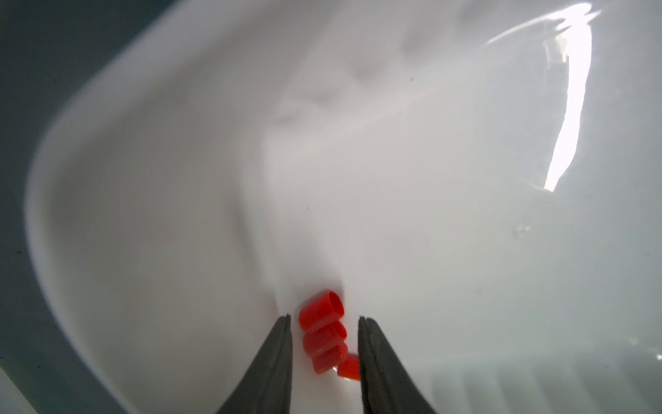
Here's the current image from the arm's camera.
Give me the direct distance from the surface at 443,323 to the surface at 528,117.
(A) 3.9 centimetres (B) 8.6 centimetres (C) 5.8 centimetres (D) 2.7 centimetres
B
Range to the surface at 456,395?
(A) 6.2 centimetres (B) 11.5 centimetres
B
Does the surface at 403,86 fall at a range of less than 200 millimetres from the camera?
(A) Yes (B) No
A
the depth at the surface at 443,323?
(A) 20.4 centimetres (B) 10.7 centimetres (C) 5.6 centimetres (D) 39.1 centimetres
B
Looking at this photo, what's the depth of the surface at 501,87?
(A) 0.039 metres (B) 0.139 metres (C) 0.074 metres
C
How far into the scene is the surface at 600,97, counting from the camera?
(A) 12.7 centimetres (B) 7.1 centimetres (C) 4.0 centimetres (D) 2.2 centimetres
B
